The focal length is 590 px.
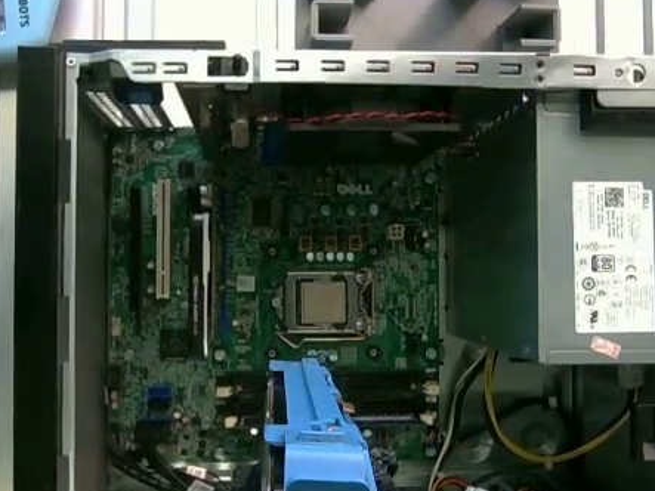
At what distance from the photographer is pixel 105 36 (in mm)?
439

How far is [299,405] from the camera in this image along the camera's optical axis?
17.2 centimetres

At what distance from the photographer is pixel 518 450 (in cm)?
40.6

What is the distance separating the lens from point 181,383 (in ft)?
1.37

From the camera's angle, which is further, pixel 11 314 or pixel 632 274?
pixel 11 314

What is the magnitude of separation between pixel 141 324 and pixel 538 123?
288 millimetres

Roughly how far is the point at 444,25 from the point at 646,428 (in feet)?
1.03

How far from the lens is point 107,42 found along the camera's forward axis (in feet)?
0.98

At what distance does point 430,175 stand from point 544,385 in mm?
184

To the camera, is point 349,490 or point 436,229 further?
point 436,229

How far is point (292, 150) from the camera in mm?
366

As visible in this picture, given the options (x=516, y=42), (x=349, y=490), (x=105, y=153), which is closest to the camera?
(x=349, y=490)

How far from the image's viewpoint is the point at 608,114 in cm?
30.6

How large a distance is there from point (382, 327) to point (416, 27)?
0.23 metres

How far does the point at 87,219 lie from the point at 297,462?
261 mm

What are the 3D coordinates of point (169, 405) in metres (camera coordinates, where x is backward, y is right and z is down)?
(-0.413, -0.115, 0.116)

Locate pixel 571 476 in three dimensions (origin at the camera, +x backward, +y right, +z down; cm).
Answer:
(-44.3, 18.0, 17.2)

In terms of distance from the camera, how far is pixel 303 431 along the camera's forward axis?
138mm

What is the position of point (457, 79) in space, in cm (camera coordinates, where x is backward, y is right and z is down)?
(-29.2, 6.3, -8.1)

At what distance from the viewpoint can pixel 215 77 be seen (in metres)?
0.28

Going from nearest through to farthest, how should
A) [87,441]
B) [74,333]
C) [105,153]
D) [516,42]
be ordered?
[74,333], [87,441], [105,153], [516,42]

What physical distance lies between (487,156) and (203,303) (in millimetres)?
200
